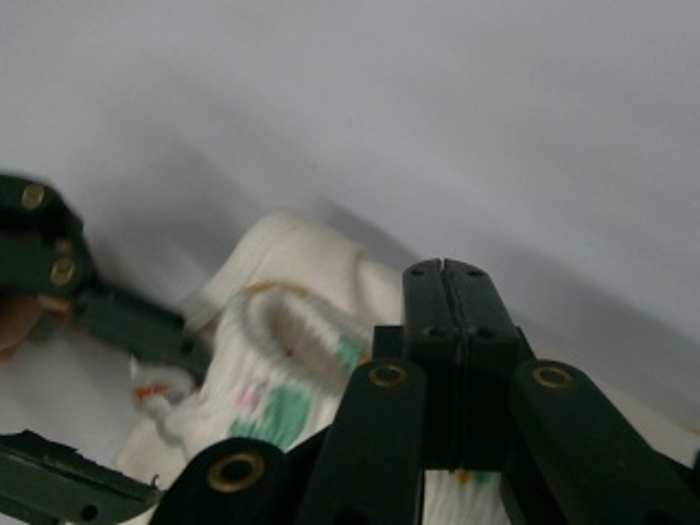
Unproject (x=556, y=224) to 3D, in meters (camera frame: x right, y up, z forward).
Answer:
(0.059, 0.011, 0.131)

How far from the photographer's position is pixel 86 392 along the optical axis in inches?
7.69

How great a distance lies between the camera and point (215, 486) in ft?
0.169

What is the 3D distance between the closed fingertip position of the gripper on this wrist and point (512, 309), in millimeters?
33

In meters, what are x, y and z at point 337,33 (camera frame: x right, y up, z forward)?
(-0.005, 0.094, 0.197)

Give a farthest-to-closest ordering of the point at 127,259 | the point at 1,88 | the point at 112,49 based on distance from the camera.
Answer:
1. the point at 1,88
2. the point at 112,49
3. the point at 127,259

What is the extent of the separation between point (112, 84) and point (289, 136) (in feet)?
0.424

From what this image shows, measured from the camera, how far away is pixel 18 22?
1.103ft

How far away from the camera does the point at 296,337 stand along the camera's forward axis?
0.335ft

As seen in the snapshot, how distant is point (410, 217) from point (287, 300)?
62 mm

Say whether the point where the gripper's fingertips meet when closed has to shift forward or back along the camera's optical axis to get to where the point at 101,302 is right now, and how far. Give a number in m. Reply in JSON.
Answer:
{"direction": "forward", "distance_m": 0.019}

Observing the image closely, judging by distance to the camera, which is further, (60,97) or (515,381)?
(60,97)

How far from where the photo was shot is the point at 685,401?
0.104 meters

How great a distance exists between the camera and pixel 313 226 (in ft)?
0.411

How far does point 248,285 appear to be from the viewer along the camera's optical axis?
0.392 ft

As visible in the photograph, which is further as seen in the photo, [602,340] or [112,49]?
[112,49]

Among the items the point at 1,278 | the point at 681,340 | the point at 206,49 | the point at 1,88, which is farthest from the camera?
the point at 1,88

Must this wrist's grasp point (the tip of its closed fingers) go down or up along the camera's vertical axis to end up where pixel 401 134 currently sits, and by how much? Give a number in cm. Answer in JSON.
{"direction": "up", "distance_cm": 5.2}

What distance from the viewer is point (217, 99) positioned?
0.215 meters

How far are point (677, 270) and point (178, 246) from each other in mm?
172

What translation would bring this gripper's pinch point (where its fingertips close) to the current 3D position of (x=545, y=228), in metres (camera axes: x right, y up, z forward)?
(0.037, 0.016, 0.021)

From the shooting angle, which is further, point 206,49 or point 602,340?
point 206,49

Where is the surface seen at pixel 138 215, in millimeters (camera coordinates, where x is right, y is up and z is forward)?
(-90, 20, 213)

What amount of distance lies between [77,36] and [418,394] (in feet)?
1.077

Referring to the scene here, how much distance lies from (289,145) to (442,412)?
140 millimetres

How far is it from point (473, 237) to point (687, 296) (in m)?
0.058

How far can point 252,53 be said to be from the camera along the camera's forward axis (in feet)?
0.706
